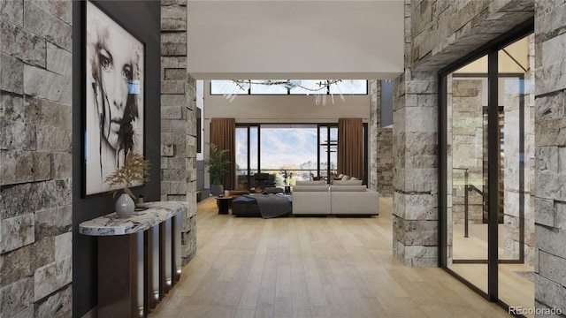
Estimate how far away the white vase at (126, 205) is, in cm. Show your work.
Opposite edges: (125, 193), (125, 218)
Real span ≈ 19.3 cm
Apparent span = 218 - 193 = 25 px
Focal length ≈ 400 px
Distance = focal length × real span / apparent span = 400 × 19.3 / 25 = 308.8 cm
